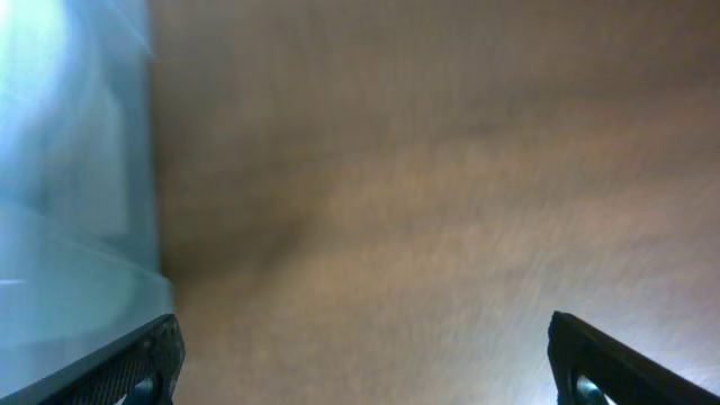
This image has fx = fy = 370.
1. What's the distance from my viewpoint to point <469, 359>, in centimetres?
roughly 23.6 centimetres
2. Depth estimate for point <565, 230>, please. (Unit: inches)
roughly 10.1 inches
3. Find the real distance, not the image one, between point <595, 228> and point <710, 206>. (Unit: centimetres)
roughly 8.1 centimetres
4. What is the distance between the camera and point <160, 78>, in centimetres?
roughly 32.1 centimetres
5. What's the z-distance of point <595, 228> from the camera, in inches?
roughly 10.0 inches
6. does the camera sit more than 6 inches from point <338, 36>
yes
